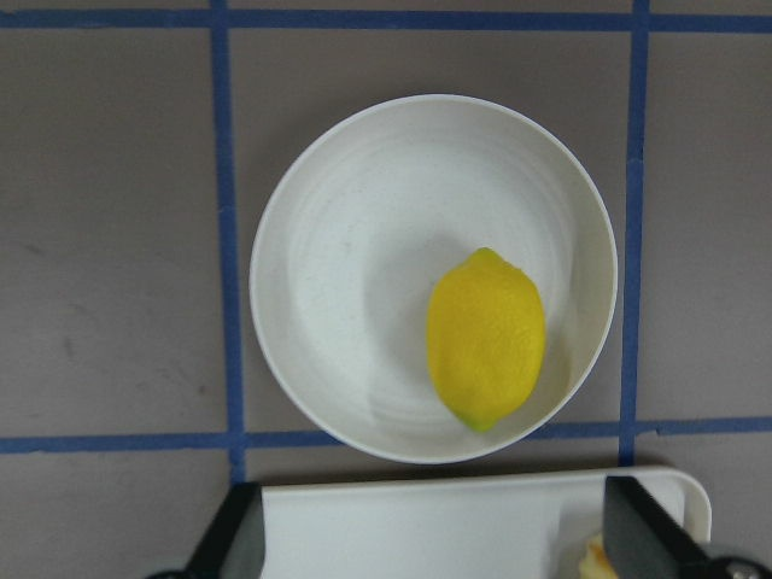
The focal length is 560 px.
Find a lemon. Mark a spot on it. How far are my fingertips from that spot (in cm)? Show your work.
Where the fingertips would meet: at (429, 491), depth ≈ 16.0 cm
Lemon: at (486, 332), depth ≈ 27.1 cm
Ahead = object depth − fingertip depth = 27.1 − 16.0 = 11.1 cm
Right of the fingertips ≈ 3.6 cm
Down from the fingertips ≈ -3.7 cm
Straight-line distance = √(ahead² + right² + down²) = √(11.1² + 3.6² + (-3.7)²) = 12.2 cm
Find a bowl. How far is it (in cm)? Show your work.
Position in the image: (425, 180)
Edges: (433, 94), (433, 462)
Apparent span = 462 − 94 = 368 px
Real span ≈ 20.0 cm
Depth = focal length × real span / apparent span = 560 × 20.0 / 368 = 30.4 cm
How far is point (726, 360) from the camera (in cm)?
34.0
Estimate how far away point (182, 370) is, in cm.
32.6
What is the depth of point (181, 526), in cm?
33.8
